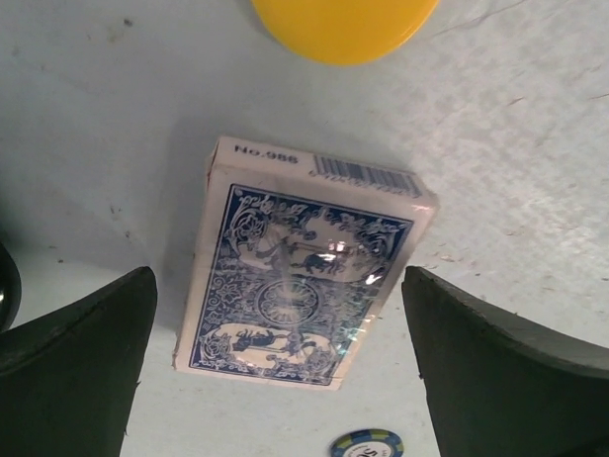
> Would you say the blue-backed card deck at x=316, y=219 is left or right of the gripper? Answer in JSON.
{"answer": "right"}
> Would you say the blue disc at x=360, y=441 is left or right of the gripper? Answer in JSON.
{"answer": "right"}
